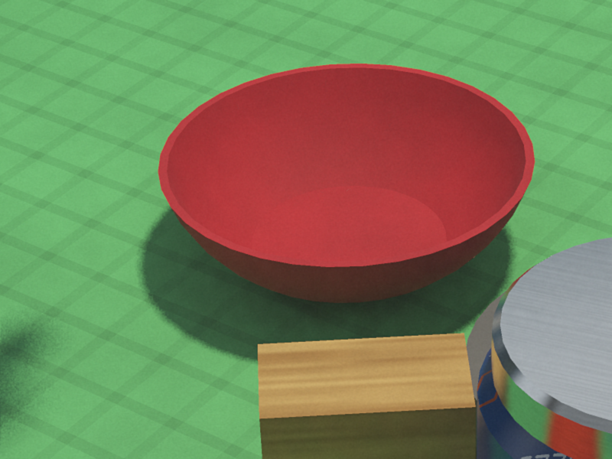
The bowl at x=346, y=178 has a depth from the camera of 768 millimeters.
As the crow flies, point x=599, y=394 to the bowl at x=346, y=178 is 286 millimeters.
The depth of point x=457, y=447 is 596 millimeters.
When point x=533, y=196 and point x=599, y=394 are compared by camera distance, the farther is point x=533, y=196.
Looking through the camera, point x=209, y=122 is about 753 millimeters away.
The range from the camera to point x=378, y=322 is 707 millimeters.
